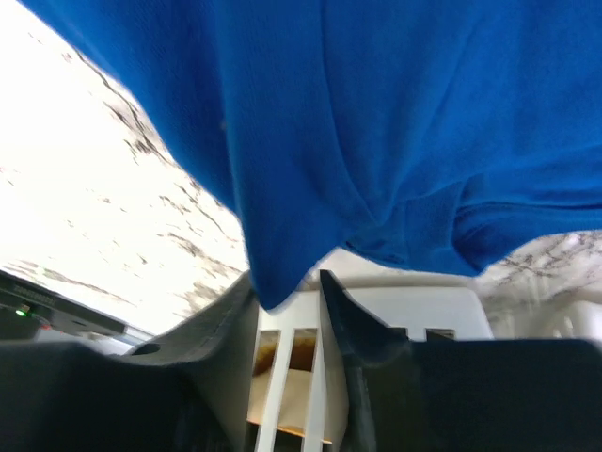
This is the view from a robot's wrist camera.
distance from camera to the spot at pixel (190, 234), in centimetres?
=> About 18 cm.
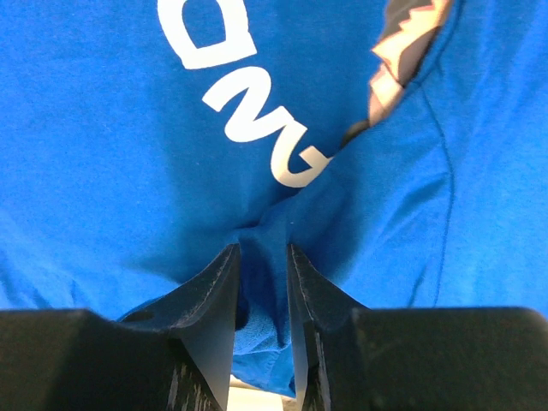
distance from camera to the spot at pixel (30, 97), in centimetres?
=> About 13 cm.
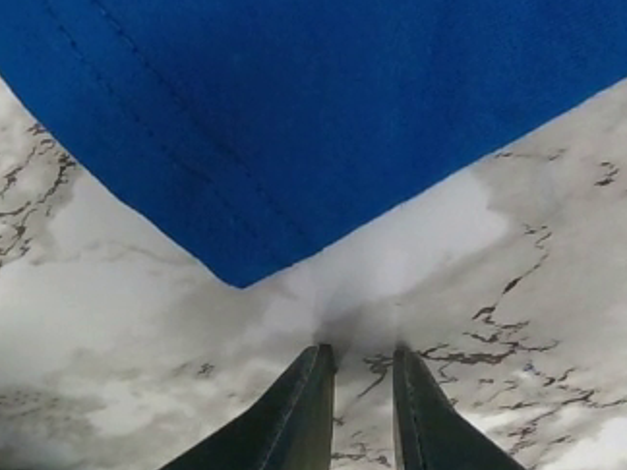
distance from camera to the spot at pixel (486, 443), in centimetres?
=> About 9 cm.
